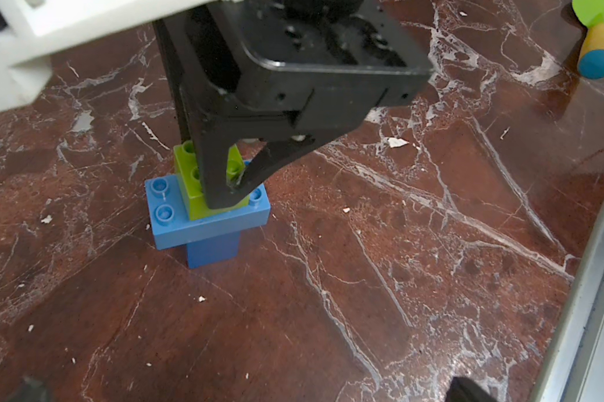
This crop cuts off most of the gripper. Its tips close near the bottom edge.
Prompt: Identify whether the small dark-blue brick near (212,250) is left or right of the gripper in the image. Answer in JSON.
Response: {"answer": "left"}

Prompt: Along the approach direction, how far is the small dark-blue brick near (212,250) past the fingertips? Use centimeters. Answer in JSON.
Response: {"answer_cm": 13.6}

